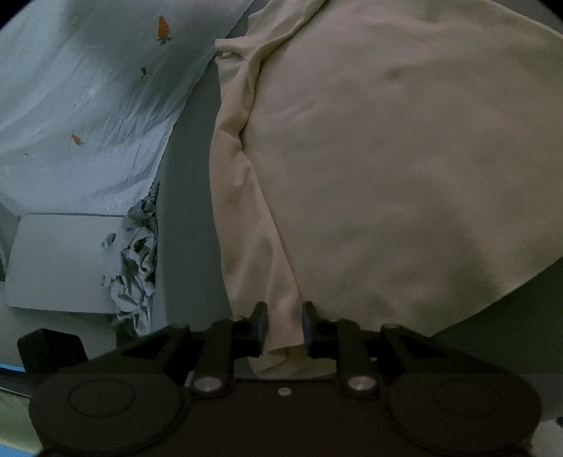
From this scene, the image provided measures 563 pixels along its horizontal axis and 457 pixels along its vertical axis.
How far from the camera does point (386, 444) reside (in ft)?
0.112

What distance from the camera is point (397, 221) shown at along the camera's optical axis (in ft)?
0.391

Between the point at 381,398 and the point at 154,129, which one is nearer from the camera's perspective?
the point at 381,398

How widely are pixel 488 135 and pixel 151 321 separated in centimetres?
74.8

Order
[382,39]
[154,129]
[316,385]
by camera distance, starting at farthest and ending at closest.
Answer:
[154,129], [382,39], [316,385]

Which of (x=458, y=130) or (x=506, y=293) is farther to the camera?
(x=458, y=130)

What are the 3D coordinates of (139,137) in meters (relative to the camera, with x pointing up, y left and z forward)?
(0.329, 0.486, 0.699)

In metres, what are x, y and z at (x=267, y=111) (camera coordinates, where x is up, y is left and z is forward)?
(0.126, 0.021, 0.235)

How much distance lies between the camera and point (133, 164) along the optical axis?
2.592ft

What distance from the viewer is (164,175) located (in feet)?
2.155

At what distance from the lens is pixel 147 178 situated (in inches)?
33.96

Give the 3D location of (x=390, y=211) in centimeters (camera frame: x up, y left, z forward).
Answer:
(1.4, -5.0, 12.3)

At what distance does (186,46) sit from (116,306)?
2.639ft

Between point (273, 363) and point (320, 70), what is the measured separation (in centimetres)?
21.9

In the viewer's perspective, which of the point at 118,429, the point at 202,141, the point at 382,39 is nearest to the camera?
the point at 118,429

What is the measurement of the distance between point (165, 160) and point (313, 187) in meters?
0.694

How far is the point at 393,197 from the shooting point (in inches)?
4.81

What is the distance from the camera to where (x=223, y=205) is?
0.222 meters

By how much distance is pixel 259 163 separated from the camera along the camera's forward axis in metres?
0.233

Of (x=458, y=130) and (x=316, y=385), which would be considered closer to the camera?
(x=316, y=385)

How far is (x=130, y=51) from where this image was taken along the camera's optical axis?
415 mm

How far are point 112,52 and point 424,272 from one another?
74.2cm

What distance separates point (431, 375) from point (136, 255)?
69.7 cm
